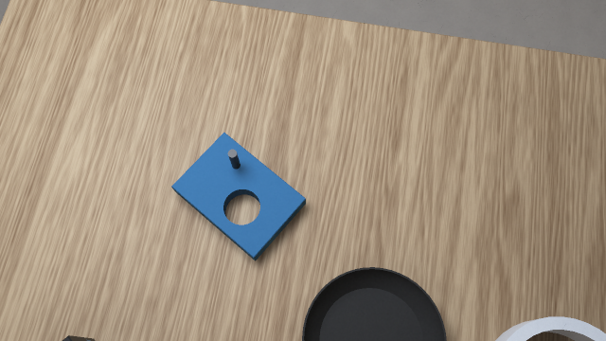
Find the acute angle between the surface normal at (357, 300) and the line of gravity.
0 deg
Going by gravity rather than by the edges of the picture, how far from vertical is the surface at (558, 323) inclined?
90 deg
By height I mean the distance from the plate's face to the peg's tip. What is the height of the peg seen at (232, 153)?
0.024 m
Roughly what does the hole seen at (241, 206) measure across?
0.026 m
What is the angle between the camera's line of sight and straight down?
19 deg
